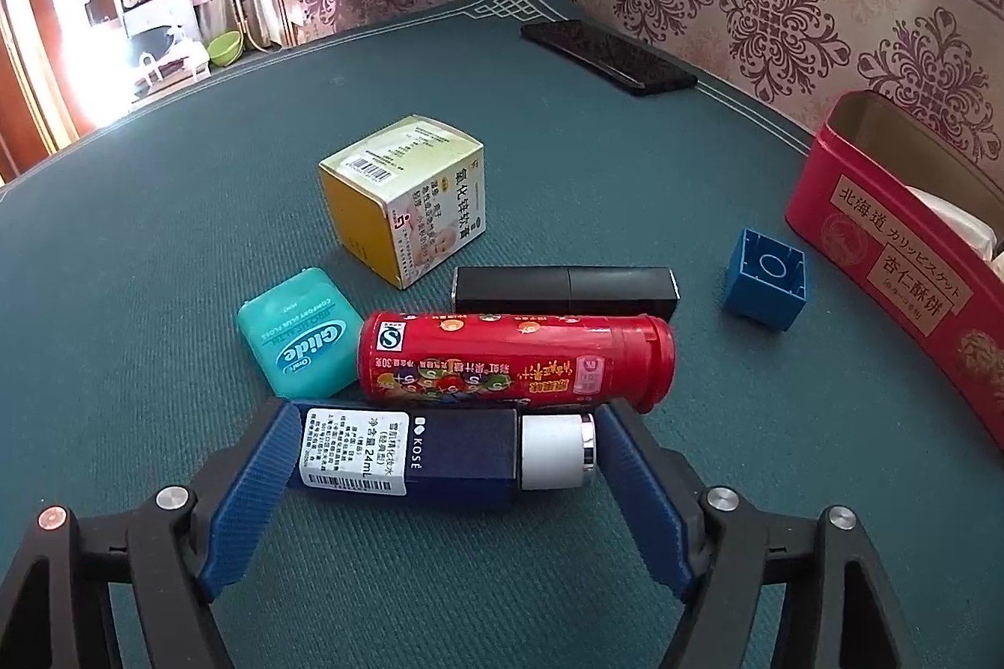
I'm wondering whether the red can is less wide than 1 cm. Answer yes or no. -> No.
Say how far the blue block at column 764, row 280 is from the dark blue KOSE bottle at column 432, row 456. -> 14.2 cm.
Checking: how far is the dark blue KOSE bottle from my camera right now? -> 11.3 cm.
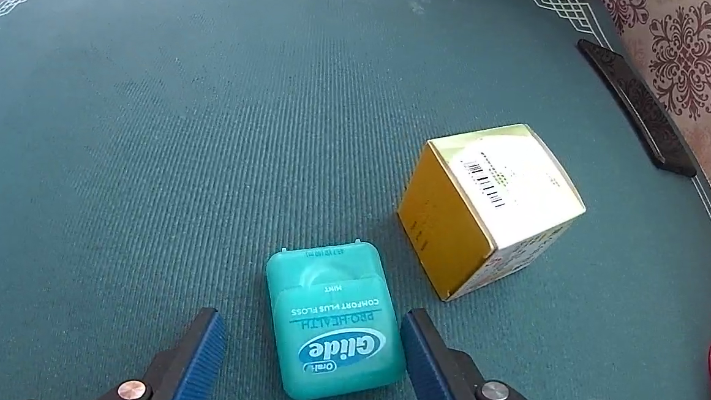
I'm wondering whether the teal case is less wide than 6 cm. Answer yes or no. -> Yes.
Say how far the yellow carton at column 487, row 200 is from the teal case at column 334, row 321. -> 6.0 cm.
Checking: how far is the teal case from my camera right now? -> 11.2 cm.
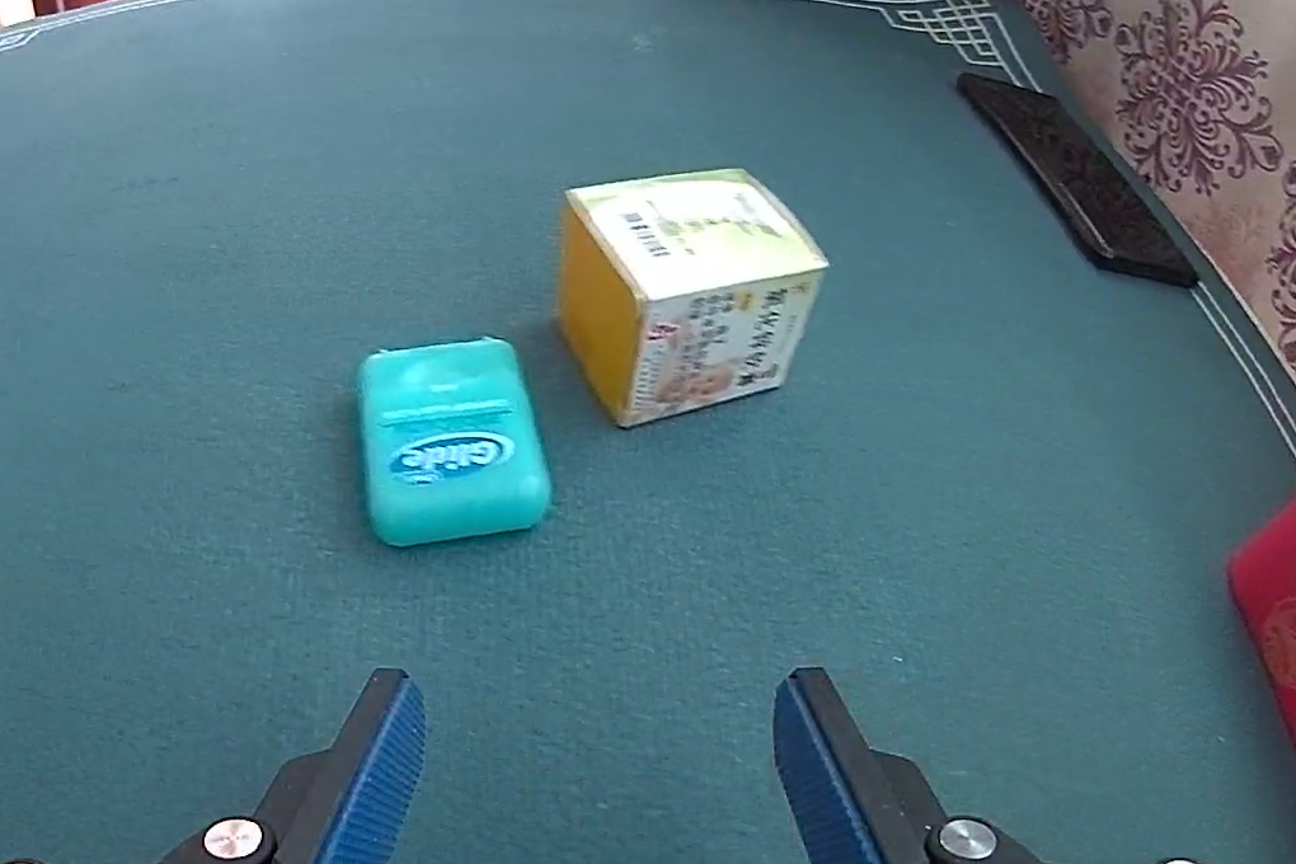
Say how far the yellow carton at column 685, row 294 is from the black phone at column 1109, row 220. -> 26.7 cm.
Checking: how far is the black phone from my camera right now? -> 29.1 cm.
